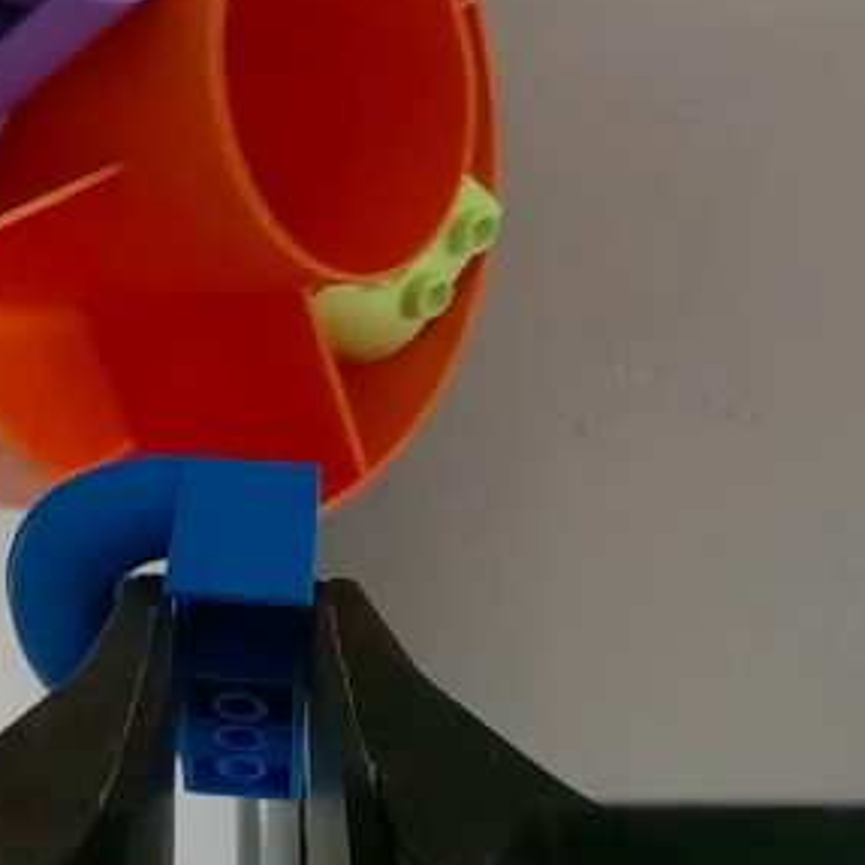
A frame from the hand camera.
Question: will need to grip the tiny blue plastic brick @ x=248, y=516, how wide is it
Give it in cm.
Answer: 1.5

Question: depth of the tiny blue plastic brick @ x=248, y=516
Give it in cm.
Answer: 12.7

